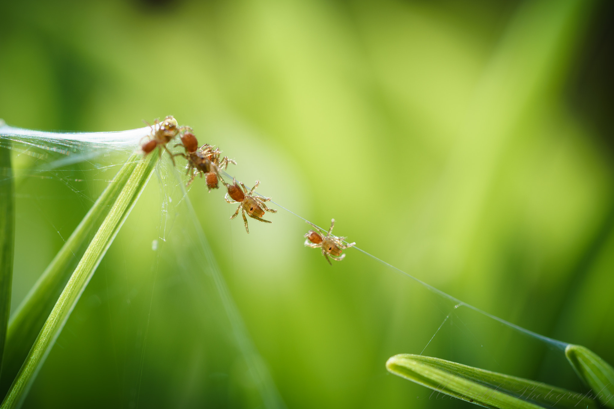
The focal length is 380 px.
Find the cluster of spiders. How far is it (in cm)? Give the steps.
Pixel: (234, 189)
Opposite edges: (150, 127), (341, 257)
Apparent size = sqrt((341 - 150)^2 + (257 - 127)^2) = 231 px
Actual size ≈ 1.1 cm
Depth = focal length * actual size / apparent size = 380 * 1.1 / 231 = 1.8 cm
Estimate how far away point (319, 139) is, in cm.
2.5
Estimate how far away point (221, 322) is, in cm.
2.1
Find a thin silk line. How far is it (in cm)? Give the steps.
Pixel: (436, 291)
Opposite edges: (223, 173), (564, 349)
Apparent size = sqrt((564 - 223)^2 + (349 - 173)^2) = 384 px
Actual size ≈ 1.7 cm
Depth = focal length * actual size / apparent size = 380 * 1.7 / 384 = 1.7 cm
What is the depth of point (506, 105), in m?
0.02
